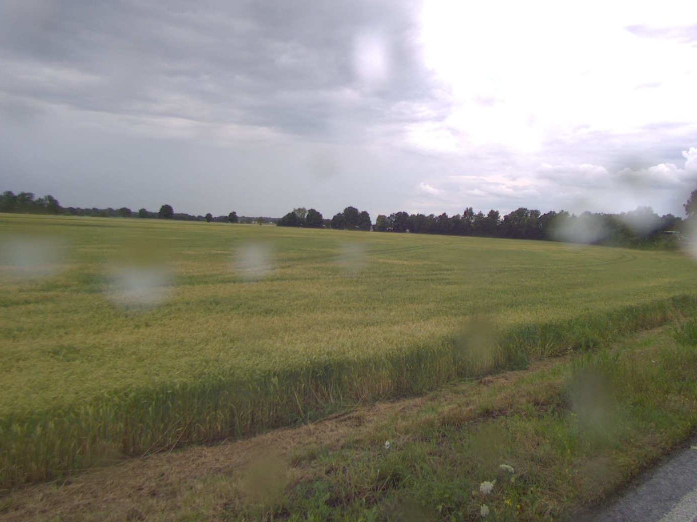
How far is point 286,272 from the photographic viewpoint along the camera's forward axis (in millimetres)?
23685

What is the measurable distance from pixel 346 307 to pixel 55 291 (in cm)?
914

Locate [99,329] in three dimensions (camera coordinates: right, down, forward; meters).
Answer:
(-4.66, 1.22, 9.69)

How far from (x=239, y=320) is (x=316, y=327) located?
188 cm

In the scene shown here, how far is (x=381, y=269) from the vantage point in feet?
90.0

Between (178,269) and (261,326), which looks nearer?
(261,326)

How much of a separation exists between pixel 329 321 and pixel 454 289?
27.2 feet

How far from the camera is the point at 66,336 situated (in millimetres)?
8922

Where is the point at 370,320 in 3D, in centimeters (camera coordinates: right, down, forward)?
(52, 127, 1116)

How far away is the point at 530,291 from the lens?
1910cm

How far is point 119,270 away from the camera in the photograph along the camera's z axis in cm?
2225

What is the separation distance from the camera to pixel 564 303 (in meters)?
15.2

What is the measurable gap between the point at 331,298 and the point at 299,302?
1309 millimetres

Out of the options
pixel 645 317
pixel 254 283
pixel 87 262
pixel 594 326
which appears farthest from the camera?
pixel 87 262

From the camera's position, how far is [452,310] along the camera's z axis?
13.3 m

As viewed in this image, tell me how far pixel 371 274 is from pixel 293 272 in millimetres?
3740

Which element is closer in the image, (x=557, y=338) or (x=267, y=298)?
(x=557, y=338)

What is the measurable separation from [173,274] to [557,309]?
49.9 ft

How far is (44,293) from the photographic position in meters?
14.9

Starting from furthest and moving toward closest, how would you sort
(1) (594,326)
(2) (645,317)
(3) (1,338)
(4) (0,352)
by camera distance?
(2) (645,317) → (1) (594,326) → (3) (1,338) → (4) (0,352)

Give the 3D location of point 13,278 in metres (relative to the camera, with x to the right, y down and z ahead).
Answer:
(-11.53, 0.57, 17.88)

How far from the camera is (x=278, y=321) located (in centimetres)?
1092

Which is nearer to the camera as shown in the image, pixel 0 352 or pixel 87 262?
pixel 0 352
